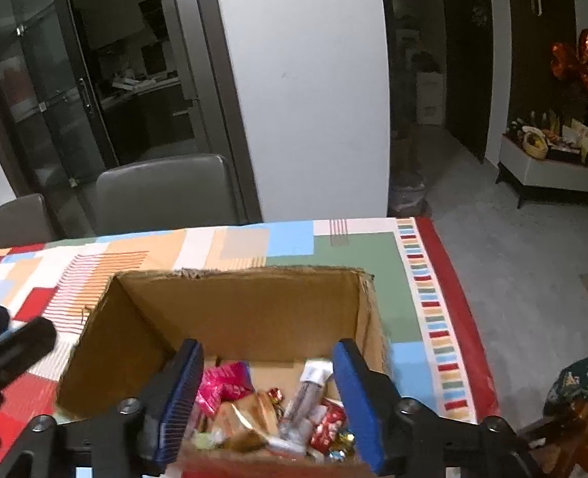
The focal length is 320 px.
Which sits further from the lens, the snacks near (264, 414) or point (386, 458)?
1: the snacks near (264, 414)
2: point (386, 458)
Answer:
1: the snacks near (264, 414)
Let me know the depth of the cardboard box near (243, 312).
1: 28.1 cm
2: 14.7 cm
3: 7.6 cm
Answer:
1: 28.1 cm
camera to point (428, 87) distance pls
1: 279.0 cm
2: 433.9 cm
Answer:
1: 279.0 cm
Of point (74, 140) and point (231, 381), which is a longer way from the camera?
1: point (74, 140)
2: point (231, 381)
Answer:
1: point (74, 140)
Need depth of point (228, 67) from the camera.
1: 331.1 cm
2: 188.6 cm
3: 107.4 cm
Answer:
3: 107.4 cm
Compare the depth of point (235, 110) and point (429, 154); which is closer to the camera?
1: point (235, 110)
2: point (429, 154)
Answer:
1: point (235, 110)
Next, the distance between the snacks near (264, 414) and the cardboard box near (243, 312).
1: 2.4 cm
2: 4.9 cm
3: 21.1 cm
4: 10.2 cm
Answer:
4: 10.2 cm
